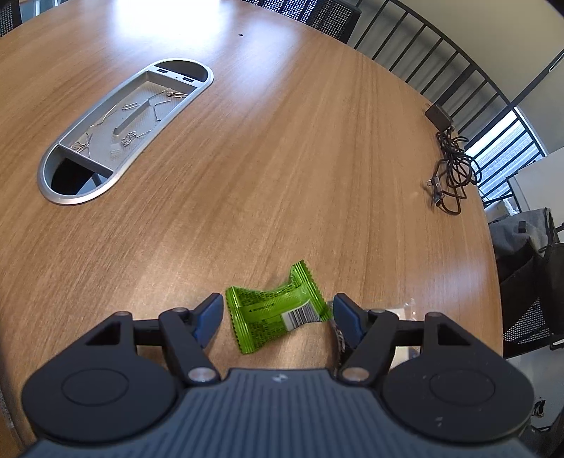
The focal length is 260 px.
<question>Give me the depth of the point at (196, 199). [cm]</question>
<answer>19.9 centimetres</answer>
<question>Report the depth value at the green snack packet. [cm]</question>
<answer>15.7 centimetres</answer>
<question>How much distance separates the camera from the point at (126, 63)? [cm]</question>
<answer>24.1 centimetres</answer>
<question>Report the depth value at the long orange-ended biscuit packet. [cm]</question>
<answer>no long orange-ended biscuit packet in this image</answer>
<question>Can the camera see the wooden table right now?</question>
<answer>yes</answer>
